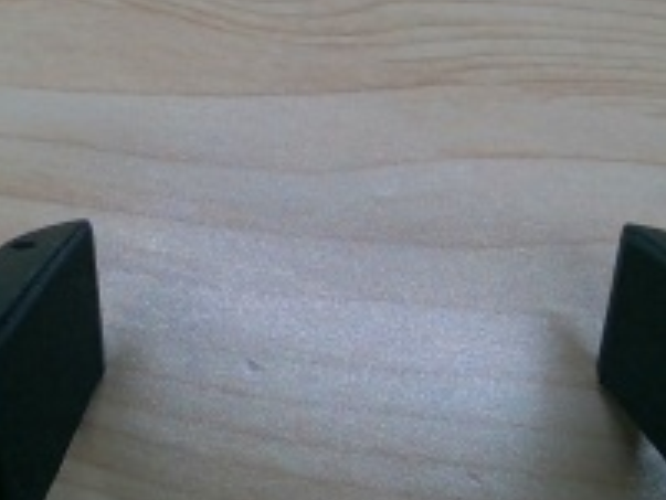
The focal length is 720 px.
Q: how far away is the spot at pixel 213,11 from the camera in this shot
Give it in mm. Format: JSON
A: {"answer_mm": 134}
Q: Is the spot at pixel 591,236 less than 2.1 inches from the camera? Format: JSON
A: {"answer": false}
